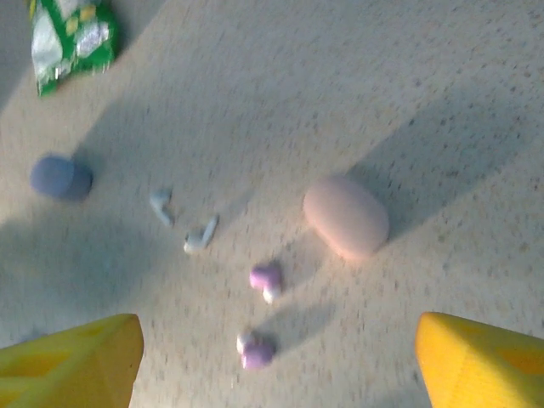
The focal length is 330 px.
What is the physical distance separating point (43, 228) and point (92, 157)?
0.279 feet

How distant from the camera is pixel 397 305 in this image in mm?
207

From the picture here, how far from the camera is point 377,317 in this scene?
0.686 feet

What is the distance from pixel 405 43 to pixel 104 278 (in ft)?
1.029

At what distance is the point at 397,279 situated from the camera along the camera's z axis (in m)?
0.211

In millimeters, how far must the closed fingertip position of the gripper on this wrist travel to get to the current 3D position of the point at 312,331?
137

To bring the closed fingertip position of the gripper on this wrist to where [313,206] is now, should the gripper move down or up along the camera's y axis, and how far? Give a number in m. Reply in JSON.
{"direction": "up", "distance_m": 0.035}

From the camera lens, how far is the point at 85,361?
0.222 ft

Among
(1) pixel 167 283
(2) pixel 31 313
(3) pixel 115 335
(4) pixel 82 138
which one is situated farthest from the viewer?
(4) pixel 82 138

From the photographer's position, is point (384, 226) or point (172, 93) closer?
point (384, 226)

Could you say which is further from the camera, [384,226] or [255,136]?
[255,136]

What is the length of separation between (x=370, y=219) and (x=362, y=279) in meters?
0.043

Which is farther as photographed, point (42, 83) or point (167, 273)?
point (42, 83)

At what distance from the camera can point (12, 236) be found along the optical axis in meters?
0.341

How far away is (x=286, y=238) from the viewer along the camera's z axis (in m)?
0.243

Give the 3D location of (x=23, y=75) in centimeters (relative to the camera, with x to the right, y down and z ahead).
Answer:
(-31.8, -16.8, 41.9)

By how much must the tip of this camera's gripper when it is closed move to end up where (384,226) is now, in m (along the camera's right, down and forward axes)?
(0.066, -0.023, 0.107)

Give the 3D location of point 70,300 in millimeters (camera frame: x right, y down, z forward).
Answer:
(-181, 83, 293)

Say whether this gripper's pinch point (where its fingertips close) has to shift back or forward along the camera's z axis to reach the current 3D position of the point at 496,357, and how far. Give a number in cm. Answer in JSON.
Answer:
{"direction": "back", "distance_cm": 2.8}

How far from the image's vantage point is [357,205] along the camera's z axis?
20.9cm

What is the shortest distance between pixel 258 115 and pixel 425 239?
163mm

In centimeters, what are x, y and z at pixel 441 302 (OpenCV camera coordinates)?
(10.2, 5.7, 20.0)

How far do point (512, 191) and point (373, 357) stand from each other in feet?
0.440

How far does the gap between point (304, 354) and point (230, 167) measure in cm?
15.3

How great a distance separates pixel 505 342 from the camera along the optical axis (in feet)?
0.233

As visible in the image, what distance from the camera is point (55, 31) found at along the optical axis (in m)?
0.370

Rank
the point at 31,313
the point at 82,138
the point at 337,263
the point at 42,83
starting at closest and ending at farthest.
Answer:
the point at 337,263 → the point at 31,313 → the point at 82,138 → the point at 42,83
